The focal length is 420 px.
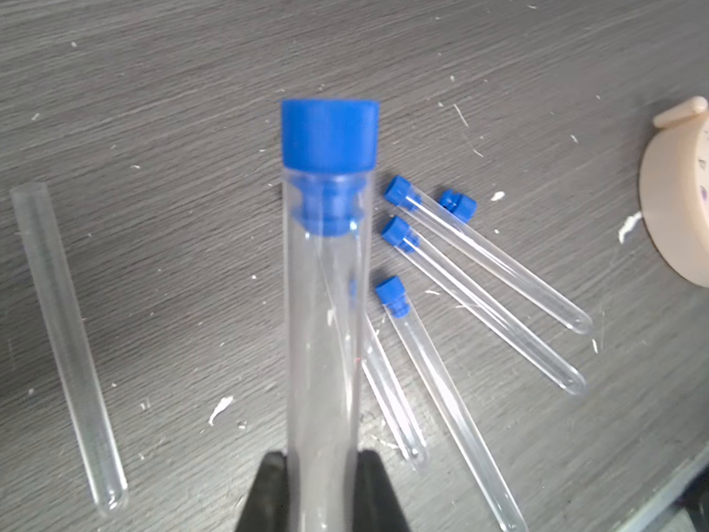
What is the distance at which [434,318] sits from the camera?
10.21 inches

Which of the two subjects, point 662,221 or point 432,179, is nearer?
point 432,179

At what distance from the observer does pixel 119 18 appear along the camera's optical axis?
211mm

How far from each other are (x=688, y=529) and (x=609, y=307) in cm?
14.3

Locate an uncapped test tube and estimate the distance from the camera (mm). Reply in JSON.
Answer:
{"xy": [69, 348], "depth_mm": 187}

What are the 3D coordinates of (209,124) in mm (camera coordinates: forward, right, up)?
(223, -82, 75)

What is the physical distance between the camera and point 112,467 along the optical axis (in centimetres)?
18.9

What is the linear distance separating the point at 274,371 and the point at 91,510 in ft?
0.33

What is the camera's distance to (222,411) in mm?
210

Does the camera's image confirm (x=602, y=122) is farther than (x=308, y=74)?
Yes

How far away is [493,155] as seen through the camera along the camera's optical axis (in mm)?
288

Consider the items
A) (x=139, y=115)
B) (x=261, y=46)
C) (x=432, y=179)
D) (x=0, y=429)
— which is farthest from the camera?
(x=432, y=179)

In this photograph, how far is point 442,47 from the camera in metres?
0.28

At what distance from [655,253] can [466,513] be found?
22.3cm

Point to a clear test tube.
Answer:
(321, 334)

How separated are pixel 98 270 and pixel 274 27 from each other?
0.17 meters

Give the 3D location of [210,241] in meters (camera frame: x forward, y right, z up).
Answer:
(0.217, -0.078, 0.013)

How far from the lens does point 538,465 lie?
0.898ft

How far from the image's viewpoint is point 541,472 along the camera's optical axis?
27.4 cm

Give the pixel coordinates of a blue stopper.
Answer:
(331, 134)
